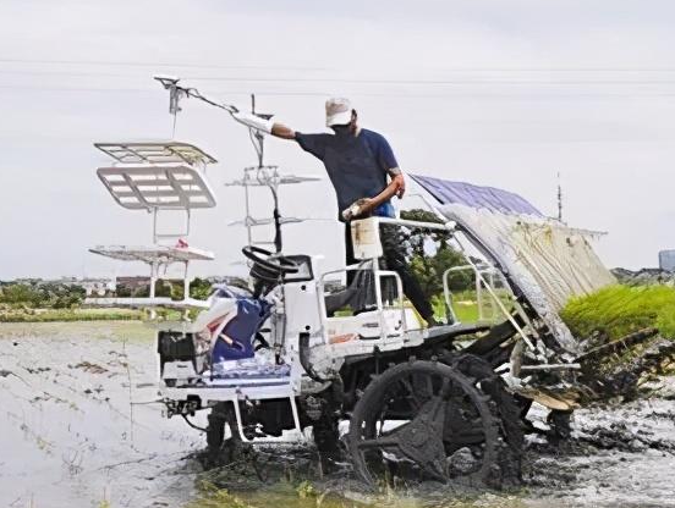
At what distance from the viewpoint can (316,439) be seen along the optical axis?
356 inches

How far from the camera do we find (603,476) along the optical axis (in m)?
8.32

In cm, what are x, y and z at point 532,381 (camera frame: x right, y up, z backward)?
(148, -97, -848)

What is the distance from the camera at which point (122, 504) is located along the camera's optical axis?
7958mm

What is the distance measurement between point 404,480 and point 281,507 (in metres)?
0.96

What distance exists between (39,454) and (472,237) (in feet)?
15.5

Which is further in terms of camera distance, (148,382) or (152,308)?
(148,382)

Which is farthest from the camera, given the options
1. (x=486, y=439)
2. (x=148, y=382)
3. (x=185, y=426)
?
(x=148, y=382)

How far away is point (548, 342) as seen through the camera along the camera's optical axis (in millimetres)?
8285

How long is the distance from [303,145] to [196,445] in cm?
362

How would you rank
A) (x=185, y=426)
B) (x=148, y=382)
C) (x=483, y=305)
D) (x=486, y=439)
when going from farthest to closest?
(x=148, y=382) → (x=185, y=426) → (x=483, y=305) → (x=486, y=439)

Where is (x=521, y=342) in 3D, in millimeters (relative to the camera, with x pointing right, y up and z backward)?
(1381, -667, -8401)

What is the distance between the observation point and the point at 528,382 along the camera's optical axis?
8.46 m

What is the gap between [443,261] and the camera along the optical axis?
359 inches

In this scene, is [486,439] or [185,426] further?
[185,426]

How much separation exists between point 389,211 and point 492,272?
3.15 ft

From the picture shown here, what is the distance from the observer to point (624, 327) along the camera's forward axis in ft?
27.6

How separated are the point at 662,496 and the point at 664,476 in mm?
750

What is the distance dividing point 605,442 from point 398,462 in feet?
7.76

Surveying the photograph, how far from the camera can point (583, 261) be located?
9.97 metres

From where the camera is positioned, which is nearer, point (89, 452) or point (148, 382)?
point (89, 452)

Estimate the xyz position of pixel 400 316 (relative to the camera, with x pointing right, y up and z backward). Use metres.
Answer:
(0.46, -0.46, -8.31)

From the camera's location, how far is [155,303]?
841 cm
